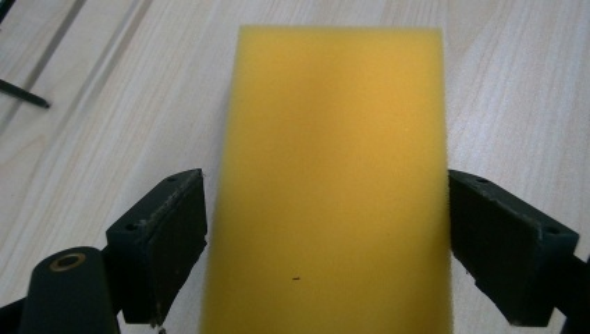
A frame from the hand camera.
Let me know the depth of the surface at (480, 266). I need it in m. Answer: Estimated at 0.078 m.
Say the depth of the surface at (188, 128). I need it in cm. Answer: Around 13.5 cm.
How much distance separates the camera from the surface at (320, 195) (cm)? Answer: Around 9.0 cm.
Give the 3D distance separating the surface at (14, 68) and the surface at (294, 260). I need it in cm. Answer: That's roughly 17.0 cm.
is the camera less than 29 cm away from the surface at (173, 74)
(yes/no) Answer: Yes
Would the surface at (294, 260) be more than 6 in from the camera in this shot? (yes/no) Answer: No
